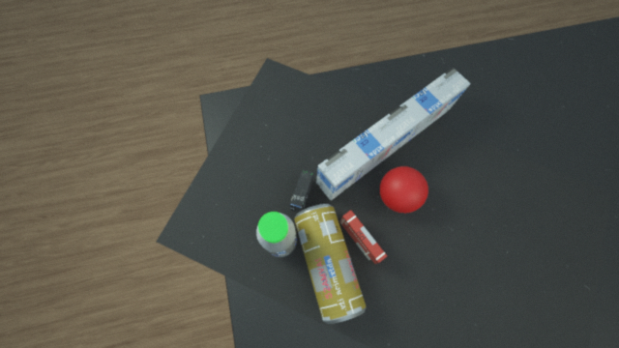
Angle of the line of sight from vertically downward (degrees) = 19 deg
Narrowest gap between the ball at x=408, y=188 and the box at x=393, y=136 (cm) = 2 cm
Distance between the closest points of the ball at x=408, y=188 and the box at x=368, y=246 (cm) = 5 cm
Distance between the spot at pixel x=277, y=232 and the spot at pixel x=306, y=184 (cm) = 11 cm
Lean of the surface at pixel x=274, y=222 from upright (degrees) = 90 deg
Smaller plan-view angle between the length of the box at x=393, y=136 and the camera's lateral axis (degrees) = 38 deg
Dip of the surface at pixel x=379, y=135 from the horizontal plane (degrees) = 0 deg
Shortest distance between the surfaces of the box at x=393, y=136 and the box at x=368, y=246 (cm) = 3 cm
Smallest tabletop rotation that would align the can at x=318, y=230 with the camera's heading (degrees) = 19 deg
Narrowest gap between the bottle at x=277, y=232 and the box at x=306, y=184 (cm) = 2 cm
